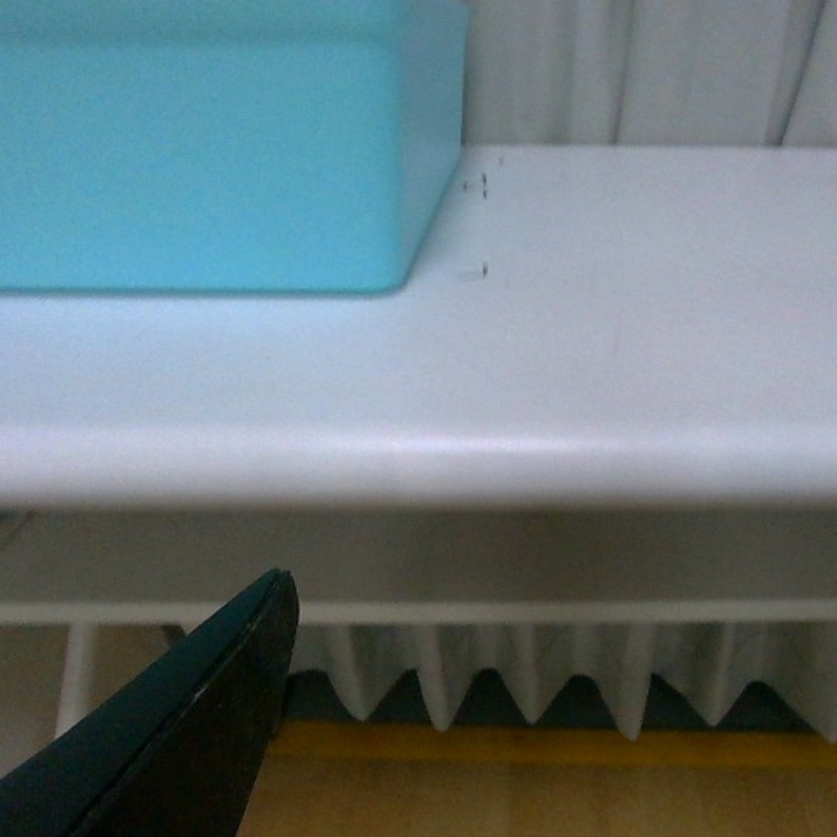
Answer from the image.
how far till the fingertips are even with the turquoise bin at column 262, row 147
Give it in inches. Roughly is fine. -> About 9 inches.
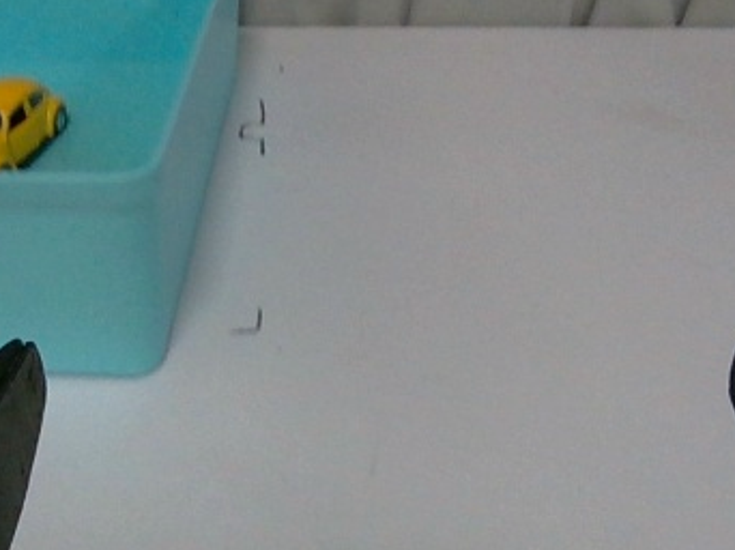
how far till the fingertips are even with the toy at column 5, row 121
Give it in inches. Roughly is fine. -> About 13 inches.
